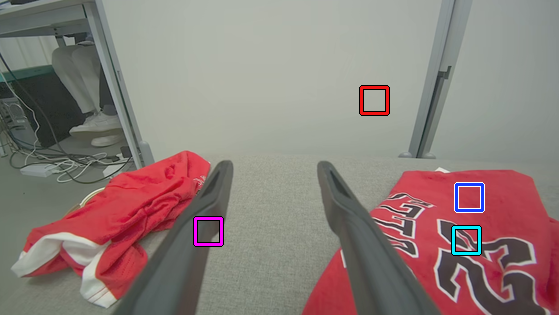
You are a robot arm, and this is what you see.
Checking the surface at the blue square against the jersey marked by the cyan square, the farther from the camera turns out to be the surface at the blue square.
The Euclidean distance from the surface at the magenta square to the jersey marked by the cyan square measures 0.233 meters.
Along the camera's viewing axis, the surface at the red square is 0.649 meters out.
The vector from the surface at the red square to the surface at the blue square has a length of 0.462 meters.
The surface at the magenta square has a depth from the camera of 0.075 meters.
